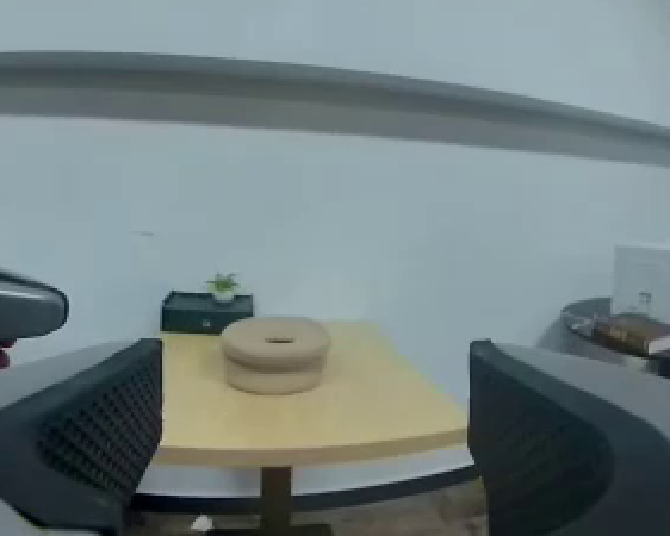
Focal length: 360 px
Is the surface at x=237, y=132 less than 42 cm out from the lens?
No.
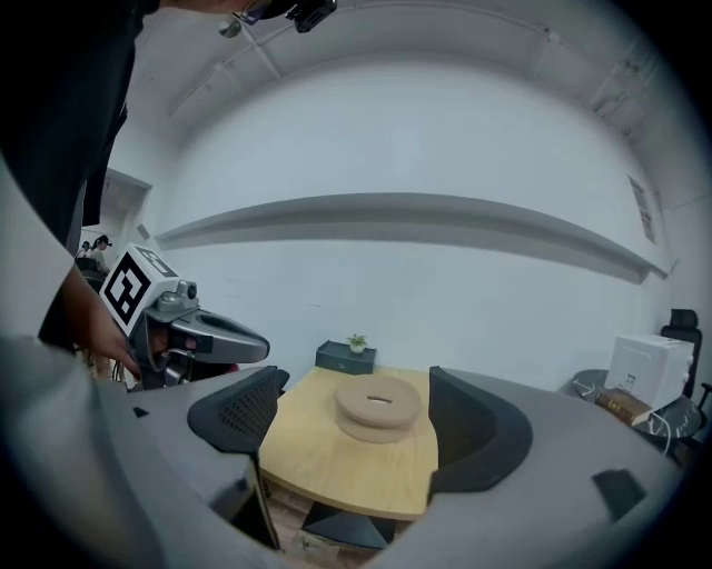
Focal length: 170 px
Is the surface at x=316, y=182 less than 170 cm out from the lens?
Yes.
